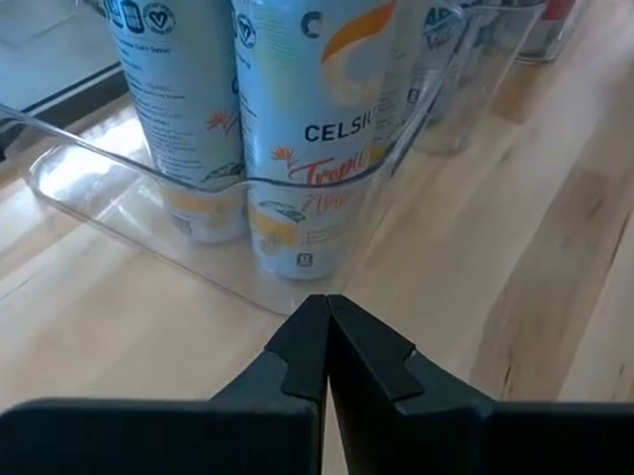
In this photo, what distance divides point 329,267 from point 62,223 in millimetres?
169

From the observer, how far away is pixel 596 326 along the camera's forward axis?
0.230m

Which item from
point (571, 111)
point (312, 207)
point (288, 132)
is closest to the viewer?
point (288, 132)

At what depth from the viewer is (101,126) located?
319 millimetres

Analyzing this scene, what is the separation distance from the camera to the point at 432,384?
0.063 meters

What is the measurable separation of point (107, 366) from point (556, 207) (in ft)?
0.925

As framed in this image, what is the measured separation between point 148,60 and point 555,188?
0.868 feet

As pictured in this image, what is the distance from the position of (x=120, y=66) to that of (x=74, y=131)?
7.5 cm

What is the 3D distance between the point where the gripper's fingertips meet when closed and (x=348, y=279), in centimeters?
13.3

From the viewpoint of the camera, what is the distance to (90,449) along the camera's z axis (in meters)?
0.034

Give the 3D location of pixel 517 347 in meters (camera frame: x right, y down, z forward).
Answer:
(0.101, 0.056, 0.221)

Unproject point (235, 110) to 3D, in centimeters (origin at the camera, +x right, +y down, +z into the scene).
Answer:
(-3.5, -5.5, 18.3)

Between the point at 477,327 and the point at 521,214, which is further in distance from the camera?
the point at 521,214

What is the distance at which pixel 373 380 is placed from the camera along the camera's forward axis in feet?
0.219

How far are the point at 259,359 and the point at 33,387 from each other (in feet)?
0.606

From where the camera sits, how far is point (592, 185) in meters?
0.298

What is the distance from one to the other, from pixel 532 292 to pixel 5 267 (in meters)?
0.300

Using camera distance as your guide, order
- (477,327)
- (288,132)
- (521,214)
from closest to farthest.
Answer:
(288,132), (477,327), (521,214)

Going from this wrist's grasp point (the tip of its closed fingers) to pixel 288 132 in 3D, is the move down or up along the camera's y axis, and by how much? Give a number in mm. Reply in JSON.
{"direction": "up", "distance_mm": 60}

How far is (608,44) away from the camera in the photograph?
1.391ft

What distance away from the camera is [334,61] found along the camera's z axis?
141mm

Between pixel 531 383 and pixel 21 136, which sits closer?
pixel 531 383

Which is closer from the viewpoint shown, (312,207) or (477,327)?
(312,207)

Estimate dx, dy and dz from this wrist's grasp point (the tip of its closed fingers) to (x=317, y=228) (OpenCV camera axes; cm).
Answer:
(-0.4, -2.4, 9.4)

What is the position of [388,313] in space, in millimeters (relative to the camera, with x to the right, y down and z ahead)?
(38, 40, 230)

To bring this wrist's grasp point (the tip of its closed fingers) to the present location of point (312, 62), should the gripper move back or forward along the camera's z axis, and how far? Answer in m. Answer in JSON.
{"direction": "forward", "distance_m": 0.030}

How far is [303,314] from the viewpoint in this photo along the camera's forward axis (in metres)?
0.091
